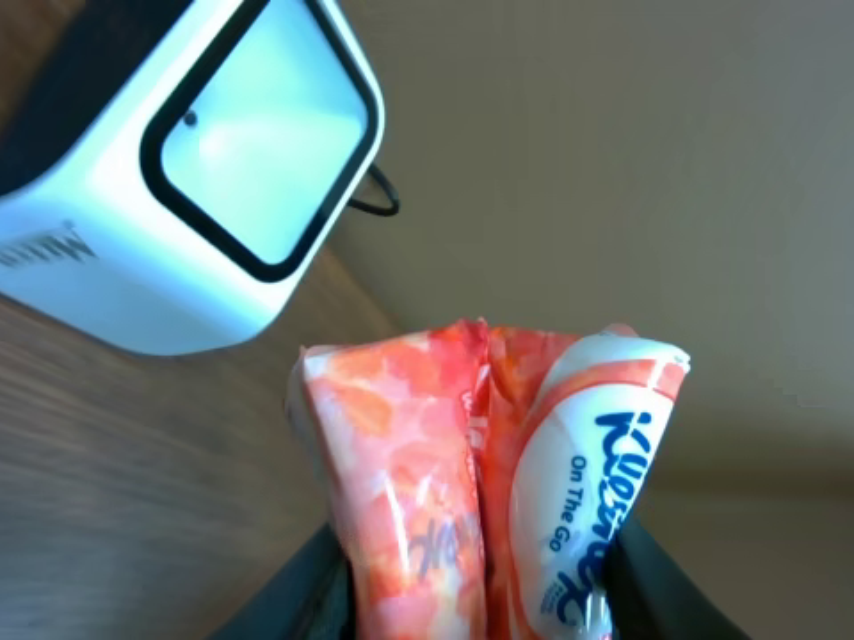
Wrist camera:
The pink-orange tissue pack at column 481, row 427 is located 2.1 centimeters from the end effector's fingertips.
